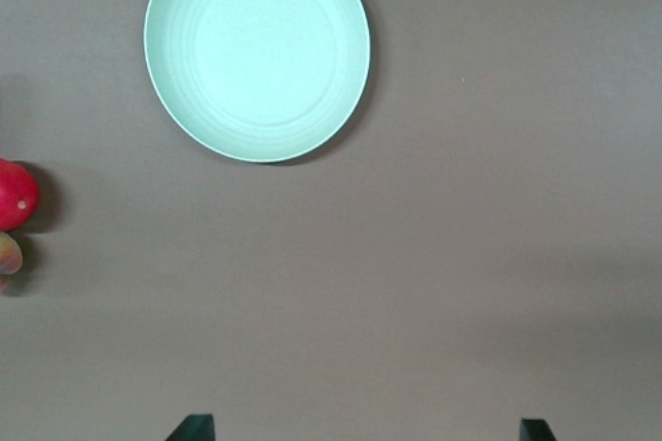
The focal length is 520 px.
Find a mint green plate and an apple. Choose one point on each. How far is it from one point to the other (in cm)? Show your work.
Mint green plate: pixel (258, 34), depth ~ 53.2 cm
Apple: pixel (6, 187), depth ~ 52.0 cm
Difference across the image ~ 30.0 cm
Depth difference = 53.2 - 52.0 = 1.2 cm
Distance = sqrt(difference across the image**2 + depth difference**2) = sqrt(30.0**2 + 1.2**2) = 30.0 cm
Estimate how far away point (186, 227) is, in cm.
57.7
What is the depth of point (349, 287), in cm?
58.3
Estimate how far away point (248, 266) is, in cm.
58.3
